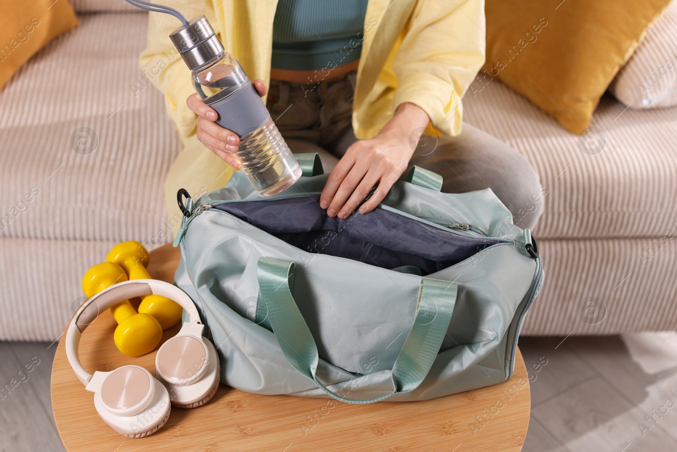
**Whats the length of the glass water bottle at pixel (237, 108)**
0.219 m

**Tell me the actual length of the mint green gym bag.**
0.426 m

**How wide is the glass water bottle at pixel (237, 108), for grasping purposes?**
0.057 m

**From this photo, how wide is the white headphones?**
0.166 m

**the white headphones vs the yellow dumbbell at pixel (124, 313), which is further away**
the yellow dumbbell

